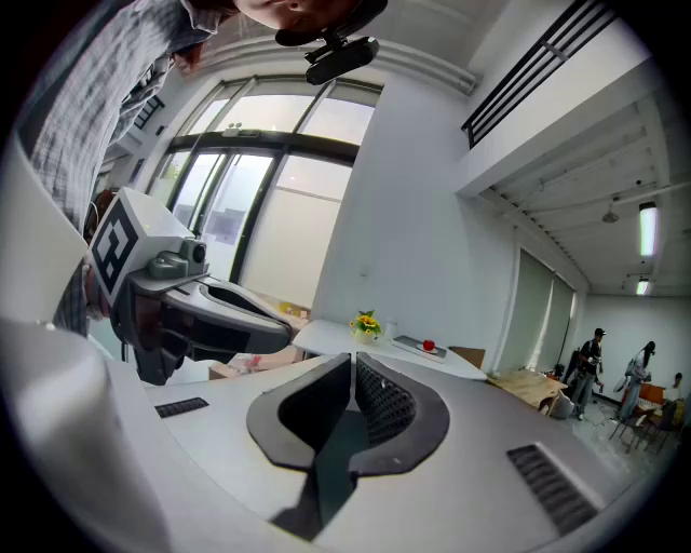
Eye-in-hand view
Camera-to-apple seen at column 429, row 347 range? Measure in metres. 1.01
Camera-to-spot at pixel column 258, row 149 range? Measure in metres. 1.64
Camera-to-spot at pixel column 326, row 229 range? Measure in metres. 1.70
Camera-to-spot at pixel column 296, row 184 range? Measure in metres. 1.73
